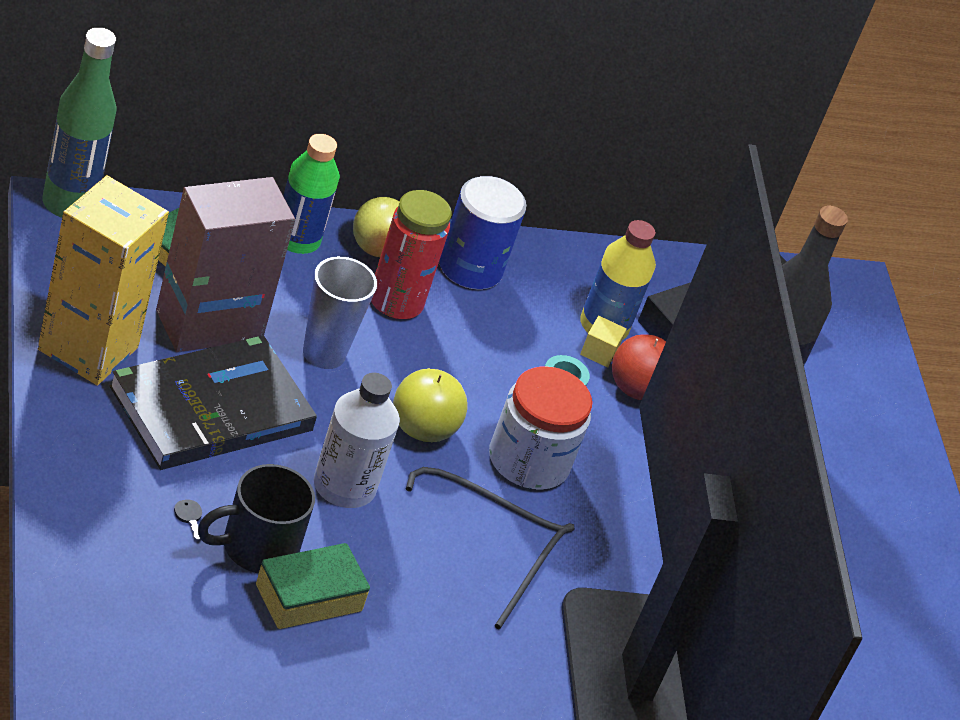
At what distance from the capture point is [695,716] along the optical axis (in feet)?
8.182

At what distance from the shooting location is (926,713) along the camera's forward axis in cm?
271.3

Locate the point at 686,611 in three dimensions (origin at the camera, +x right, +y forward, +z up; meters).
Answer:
(0.194, 2.527, -0.236)

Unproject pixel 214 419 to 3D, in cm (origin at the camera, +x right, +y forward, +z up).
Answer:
(-26.9, 272.4, -6.0)

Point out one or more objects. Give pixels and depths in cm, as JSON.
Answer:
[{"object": "can", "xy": [482, 232], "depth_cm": 292.5}]

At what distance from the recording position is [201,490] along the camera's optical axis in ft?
8.804

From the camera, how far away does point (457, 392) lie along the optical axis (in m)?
2.775

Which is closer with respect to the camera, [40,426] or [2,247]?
[40,426]

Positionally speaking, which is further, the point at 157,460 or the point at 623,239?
the point at 623,239

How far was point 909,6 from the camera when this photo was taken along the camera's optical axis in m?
5.162

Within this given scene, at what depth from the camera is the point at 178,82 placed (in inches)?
129.21

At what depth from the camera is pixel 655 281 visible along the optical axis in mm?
3074

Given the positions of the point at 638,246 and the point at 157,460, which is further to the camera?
the point at 638,246

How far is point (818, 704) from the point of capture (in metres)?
2.194

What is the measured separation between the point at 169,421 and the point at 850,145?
2357 millimetres

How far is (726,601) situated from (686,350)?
0.313m

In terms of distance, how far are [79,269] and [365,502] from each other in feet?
1.212

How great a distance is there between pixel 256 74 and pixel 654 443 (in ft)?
2.754
